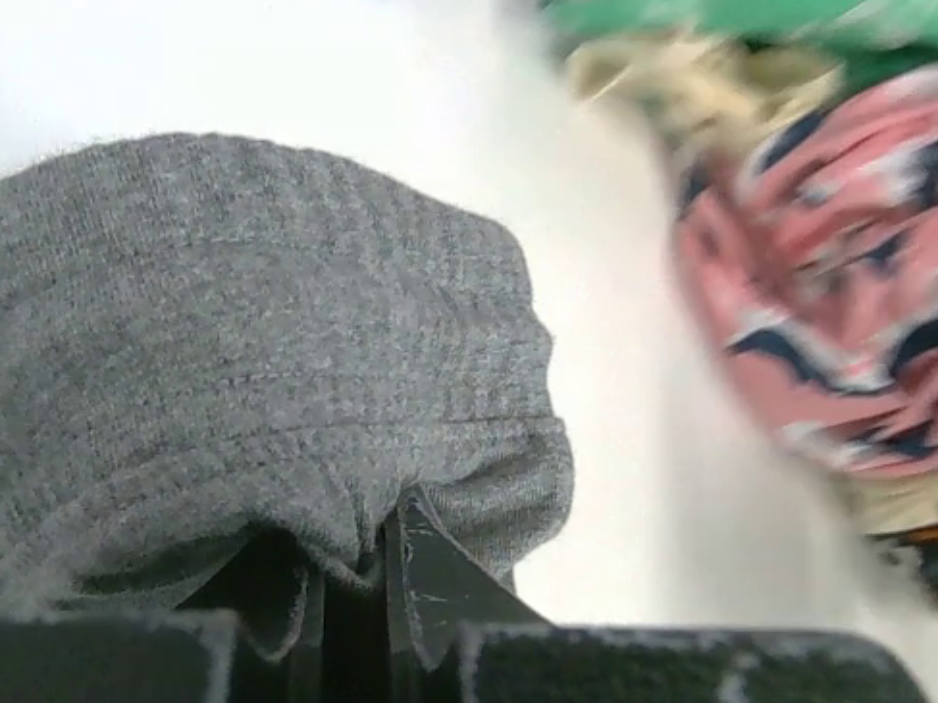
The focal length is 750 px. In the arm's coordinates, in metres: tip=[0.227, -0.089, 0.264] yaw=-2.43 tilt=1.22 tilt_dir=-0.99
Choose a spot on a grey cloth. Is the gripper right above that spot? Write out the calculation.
Grey cloth: at (174, 345)
Spot straight below the gripper: (358, 493)
Error right in the picture ≈ -0.041 m
Error up in the picture ≈ 0.010 m
Picture right, in the arm's axes = (cos(yaw), sin(yaw)) = (cos(-2.43), sin(-2.43)) = (-0.757, -0.653)
Picture up, in the arm's axes = (-sin(yaw), cos(yaw)) = (0.653, -0.757)
Move = error right × picture right + error up × picture up = -0.041 × (-0.757, -0.653) + 0.010 × (0.653, -0.757) = (0.038, 0.019) m
Goal = tip + move = (0.227, -0.089) + (0.038, 0.019) = (0.265, -0.070) m
Length of the move = √(0.038² + 0.019²) = 0.042 m
Lined up (within 0.02 m)? 0.042 ≥ 0.02, so no
